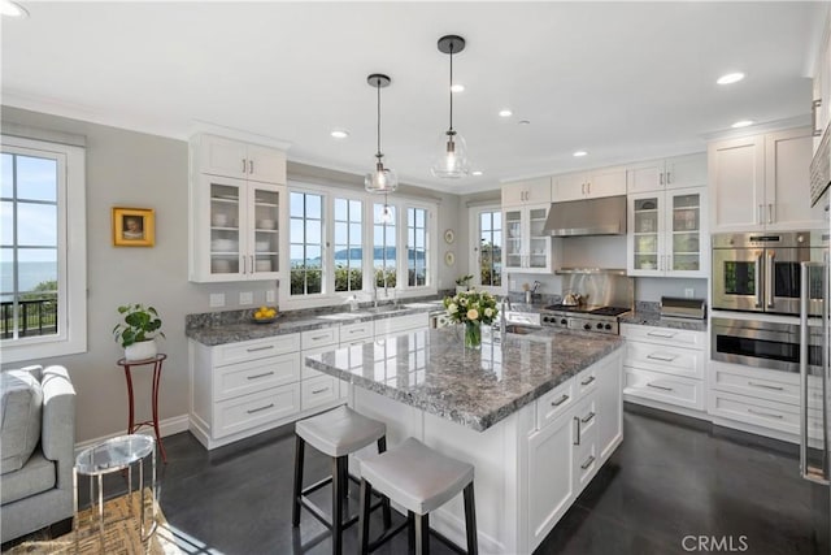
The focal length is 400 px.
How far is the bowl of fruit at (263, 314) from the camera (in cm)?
369.5
